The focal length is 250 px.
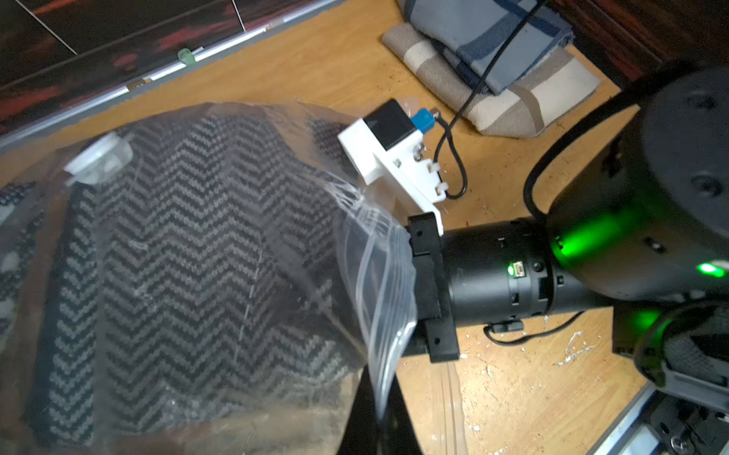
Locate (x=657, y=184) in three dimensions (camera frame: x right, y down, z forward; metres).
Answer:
(0.084, -0.012, 0.075)

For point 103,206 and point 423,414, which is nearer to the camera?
point 103,206

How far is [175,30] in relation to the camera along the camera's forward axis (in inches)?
15.37

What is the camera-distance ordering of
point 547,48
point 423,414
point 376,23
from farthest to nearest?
point 376,23 → point 547,48 → point 423,414

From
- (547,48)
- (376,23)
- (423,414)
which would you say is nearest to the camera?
(423,414)

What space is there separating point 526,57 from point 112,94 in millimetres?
636

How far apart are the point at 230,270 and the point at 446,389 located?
267 millimetres

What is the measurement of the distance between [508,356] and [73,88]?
2.253 ft

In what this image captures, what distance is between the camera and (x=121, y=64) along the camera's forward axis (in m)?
0.381

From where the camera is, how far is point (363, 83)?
1.348 feet

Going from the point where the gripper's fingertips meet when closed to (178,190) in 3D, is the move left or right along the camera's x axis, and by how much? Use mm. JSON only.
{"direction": "left", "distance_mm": 122}

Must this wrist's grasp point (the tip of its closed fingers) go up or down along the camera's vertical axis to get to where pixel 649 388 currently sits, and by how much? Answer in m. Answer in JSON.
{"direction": "down", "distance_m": 0.129}

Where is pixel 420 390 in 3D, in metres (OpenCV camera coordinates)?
(0.055, 0.172, 0.289)

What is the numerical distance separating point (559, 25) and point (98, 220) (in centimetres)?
58.9

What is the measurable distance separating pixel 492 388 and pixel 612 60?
565 millimetres

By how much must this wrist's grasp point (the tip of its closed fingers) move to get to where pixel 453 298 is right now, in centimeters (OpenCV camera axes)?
(4.5, -1.5, 4.4)

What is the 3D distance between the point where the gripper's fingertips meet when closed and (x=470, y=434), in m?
0.268

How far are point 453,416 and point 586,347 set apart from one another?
186mm

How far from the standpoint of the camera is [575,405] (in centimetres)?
29.4

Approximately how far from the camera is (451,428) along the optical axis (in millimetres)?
280

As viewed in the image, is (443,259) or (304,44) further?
(304,44)

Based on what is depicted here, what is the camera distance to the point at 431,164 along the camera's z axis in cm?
18.6

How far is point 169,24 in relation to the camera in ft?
1.248

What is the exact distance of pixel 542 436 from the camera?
284 mm

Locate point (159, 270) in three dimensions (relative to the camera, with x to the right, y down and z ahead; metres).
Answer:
(-0.119, 0.022, 0.142)

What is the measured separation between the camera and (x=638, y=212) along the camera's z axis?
0.079 m

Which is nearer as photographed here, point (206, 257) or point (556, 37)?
point (206, 257)
